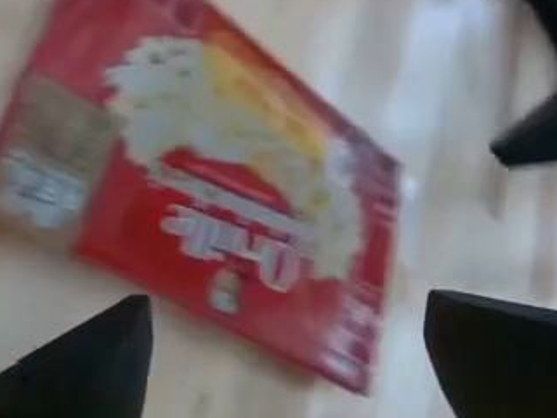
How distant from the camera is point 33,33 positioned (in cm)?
17.0

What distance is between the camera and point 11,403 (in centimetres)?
6.4

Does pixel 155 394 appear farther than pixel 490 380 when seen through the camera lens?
Yes

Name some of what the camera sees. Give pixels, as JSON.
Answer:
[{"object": "bag", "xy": [195, 181]}]

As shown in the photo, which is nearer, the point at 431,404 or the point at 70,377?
the point at 70,377

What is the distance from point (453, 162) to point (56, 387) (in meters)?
0.34

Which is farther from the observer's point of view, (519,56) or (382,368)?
(519,56)

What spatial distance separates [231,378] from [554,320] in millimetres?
143

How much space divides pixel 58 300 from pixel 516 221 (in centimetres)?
36.1

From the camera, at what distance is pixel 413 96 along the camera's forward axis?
347 millimetres

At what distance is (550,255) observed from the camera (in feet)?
1.53

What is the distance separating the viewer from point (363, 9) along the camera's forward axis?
0.32 metres

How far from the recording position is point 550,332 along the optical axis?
7.7 centimetres

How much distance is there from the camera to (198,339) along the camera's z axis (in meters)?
0.20

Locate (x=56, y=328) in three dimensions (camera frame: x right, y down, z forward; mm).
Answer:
(-64, 34, 156)

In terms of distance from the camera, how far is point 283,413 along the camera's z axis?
222mm

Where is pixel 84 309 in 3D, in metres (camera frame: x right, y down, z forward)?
(-0.059, 0.030, 0.164)

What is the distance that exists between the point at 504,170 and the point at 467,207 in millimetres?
73
